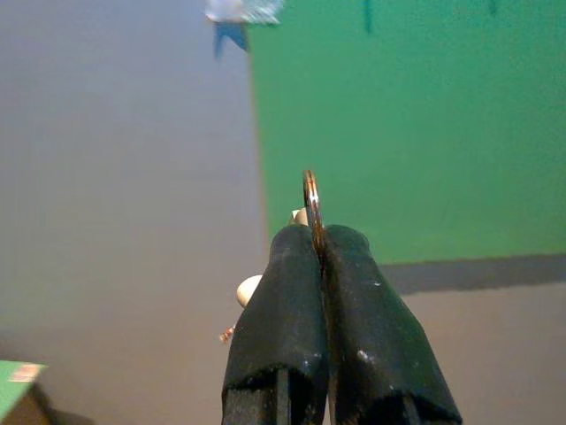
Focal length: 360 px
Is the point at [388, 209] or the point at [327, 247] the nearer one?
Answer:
point at [327, 247]
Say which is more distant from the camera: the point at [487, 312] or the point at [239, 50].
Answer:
point at [487, 312]
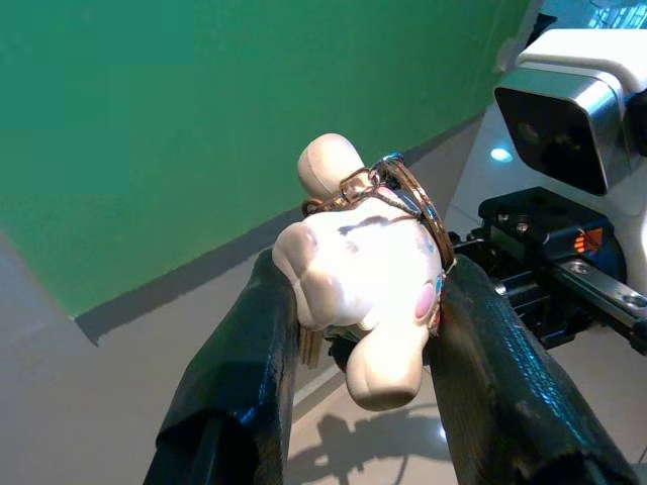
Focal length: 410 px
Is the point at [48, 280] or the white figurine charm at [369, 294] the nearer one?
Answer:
white figurine charm at [369, 294]
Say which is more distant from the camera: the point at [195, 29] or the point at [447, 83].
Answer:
point at [447, 83]
